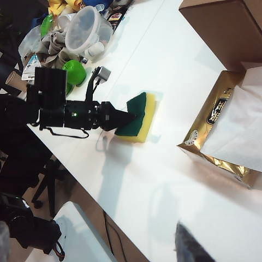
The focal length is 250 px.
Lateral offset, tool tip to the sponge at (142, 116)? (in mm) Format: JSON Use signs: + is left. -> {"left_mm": -53}
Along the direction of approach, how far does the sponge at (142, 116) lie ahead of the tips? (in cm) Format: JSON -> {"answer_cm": 38.7}
